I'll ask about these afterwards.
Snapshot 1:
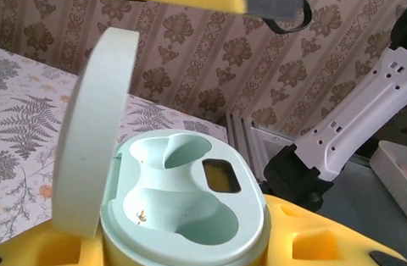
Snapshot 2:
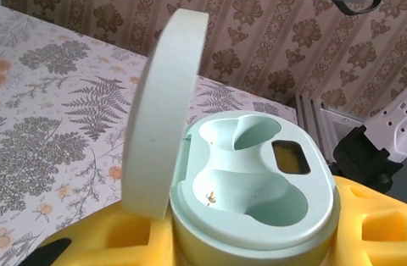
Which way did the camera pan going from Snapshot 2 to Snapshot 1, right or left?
Right.

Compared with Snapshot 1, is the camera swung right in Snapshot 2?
No.

